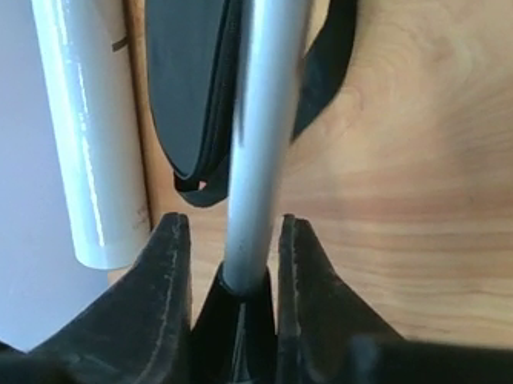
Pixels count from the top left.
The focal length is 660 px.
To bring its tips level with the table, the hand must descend 0.09 m.
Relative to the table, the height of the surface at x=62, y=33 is 0.05 m.
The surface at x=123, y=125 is 0.02 m above the table.
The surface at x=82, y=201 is 0.06 m above the table.
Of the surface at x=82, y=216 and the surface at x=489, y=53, the surface at x=489, y=53 is lower.
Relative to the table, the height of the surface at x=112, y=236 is 0.04 m.
